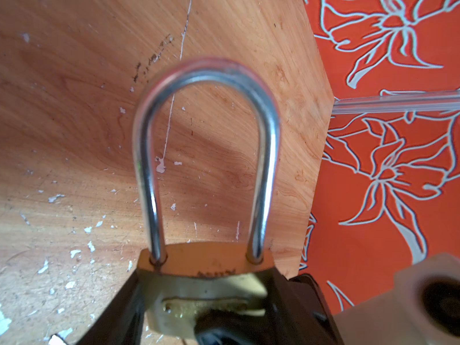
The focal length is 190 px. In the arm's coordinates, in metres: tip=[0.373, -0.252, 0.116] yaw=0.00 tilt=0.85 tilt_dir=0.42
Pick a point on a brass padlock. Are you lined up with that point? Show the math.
Brass padlock: pixel (207, 262)
Where the gripper would land, going straight down: (201, 277)
Gap right in the image ≈ -0.008 m, ignoring height (the point only appears right of the landing spot because of the viewpoint)
Gap up in the image ≈ 0.016 m
Image right, in the arm's axes = (cos(yaw), sin(yaw)) = (cos(0.00), sin(0.00)) = (1.000, 0.000)
Image up, in the arm's axes = (-sin(yaw), cos(yaw)) = (0.000, 1.000)
Move = gap right * image right + gap up * image up = -0.008 * (1.000, 0.000) + 0.016 * (0.000, 1.000) = (-0.008, 0.016) m
Target = tip + move = (0.373, -0.252) + (-0.008, 0.016) = (0.365, -0.236) m
Distance to move = sqrt((-0.008)^2 + 0.016^2) = 0.018 m
Lined up (within 0.02 m)? 0.018 < 0.02, so yes
